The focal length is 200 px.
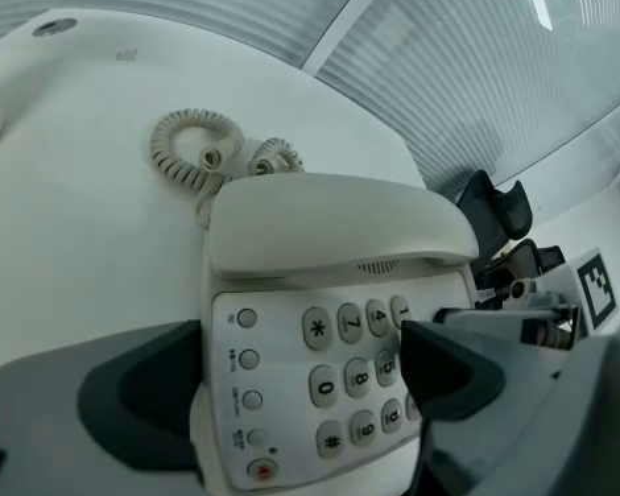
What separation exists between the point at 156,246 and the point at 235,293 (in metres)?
0.066

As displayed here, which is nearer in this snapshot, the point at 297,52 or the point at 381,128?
the point at 297,52

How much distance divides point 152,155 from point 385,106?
0.499 meters

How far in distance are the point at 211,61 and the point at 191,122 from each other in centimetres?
13.3

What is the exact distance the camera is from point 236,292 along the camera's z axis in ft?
0.294

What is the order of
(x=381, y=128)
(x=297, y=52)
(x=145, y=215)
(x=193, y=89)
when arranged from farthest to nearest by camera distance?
1. (x=381, y=128)
2. (x=297, y=52)
3. (x=193, y=89)
4. (x=145, y=215)

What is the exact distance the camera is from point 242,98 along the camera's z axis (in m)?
0.177

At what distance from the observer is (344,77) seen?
12.58 inches

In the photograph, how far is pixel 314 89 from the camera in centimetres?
26.5

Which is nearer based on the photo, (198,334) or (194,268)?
(198,334)

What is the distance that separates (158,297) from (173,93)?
182 mm

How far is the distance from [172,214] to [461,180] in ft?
3.472

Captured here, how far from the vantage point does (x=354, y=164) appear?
9.83 inches

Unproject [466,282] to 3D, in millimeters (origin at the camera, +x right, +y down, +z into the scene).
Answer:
(134, 32, 146)

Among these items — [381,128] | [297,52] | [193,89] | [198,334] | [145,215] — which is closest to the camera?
[198,334]

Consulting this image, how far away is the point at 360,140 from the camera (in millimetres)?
285

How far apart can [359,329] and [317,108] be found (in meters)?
0.286

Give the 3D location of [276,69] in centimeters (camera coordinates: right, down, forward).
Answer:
(-5.0, -26.6, 22.9)

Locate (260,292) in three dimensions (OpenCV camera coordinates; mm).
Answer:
(-24, 22, 94)

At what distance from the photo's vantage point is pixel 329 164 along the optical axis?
0.721ft

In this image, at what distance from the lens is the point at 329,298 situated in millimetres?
85

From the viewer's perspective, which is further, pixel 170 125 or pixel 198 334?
pixel 170 125

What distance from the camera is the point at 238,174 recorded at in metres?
0.150
